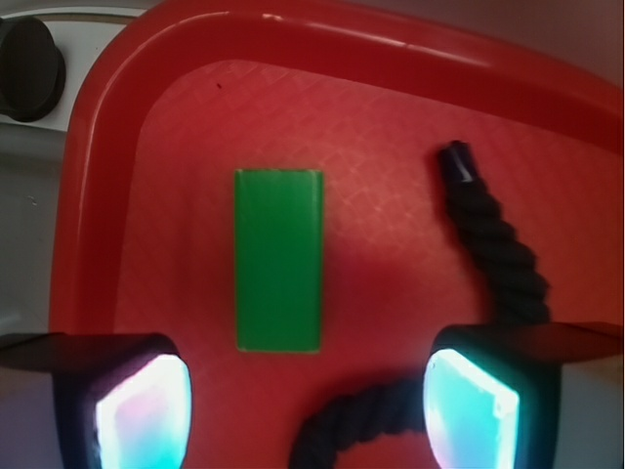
The green block is how far from the camera (centimetres)? Digits only.
13.1
